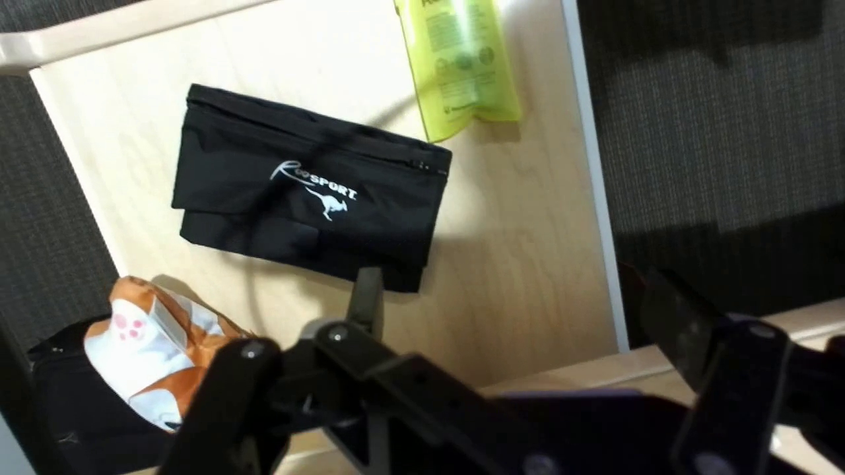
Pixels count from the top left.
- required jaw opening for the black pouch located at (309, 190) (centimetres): 10.0
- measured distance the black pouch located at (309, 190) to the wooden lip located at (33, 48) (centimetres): 19.7
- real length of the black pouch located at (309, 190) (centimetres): 16.0
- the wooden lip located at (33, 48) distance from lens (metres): 0.308
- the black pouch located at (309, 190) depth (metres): 0.307
